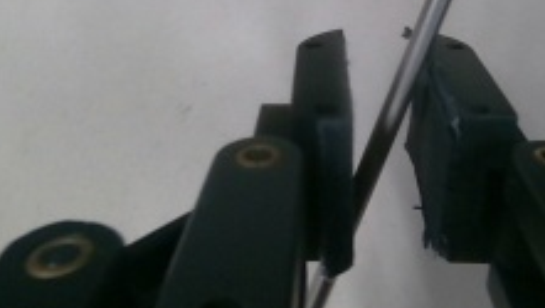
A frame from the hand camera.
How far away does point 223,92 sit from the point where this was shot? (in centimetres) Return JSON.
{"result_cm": 15.4}

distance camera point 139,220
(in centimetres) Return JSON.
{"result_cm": 15.9}

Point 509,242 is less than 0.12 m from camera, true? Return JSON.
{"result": true}

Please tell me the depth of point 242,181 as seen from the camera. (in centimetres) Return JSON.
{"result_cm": 7.4}

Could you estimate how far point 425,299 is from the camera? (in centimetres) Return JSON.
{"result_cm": 13.8}

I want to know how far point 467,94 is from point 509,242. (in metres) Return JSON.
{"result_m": 0.024}

